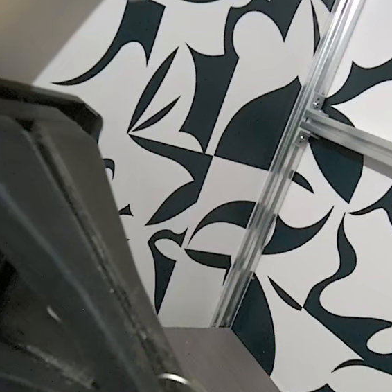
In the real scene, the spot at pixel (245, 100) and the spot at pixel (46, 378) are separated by 73 cm, point to point.
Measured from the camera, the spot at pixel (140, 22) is 68 cm away.
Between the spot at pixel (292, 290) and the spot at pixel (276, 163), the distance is 22 cm.
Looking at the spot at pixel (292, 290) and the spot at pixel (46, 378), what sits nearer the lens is the spot at pixel (46, 378).
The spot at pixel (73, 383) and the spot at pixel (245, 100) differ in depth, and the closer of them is the spot at pixel (73, 383).
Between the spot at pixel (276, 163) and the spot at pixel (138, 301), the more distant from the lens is the spot at pixel (276, 163).
